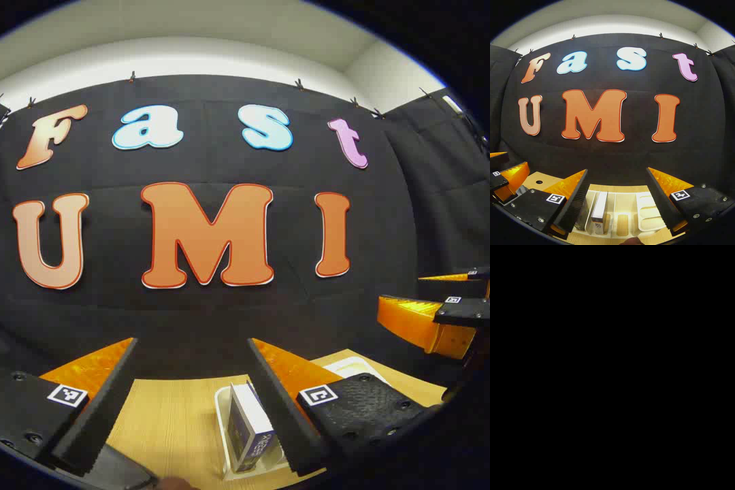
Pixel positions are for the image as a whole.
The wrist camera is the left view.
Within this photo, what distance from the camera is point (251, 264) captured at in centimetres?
63.4

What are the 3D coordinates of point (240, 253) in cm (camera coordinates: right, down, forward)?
(-1.0, 2.7, 62.6)

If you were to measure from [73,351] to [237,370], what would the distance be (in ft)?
1.884

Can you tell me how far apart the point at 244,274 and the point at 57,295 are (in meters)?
0.591

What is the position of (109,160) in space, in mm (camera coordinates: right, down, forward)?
(-395, -303, 524)

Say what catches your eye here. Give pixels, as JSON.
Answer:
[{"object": "rack", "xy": [221, 408]}, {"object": "wooden table", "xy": [170, 422]}]

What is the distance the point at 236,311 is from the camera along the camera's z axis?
0.633m

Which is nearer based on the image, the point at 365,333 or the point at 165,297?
the point at 165,297

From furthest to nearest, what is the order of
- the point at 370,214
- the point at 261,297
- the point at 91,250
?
the point at 370,214
the point at 261,297
the point at 91,250

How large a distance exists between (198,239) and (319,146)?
0.629 metres

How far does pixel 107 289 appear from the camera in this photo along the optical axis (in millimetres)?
518

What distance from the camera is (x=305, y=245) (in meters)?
0.691

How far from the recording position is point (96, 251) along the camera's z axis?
508 mm

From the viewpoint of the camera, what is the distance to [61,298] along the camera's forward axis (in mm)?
469

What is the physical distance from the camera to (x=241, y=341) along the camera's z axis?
638 mm

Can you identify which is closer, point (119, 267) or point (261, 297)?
point (119, 267)

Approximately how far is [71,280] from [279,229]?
657 mm

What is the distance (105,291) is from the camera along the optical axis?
1.691 feet
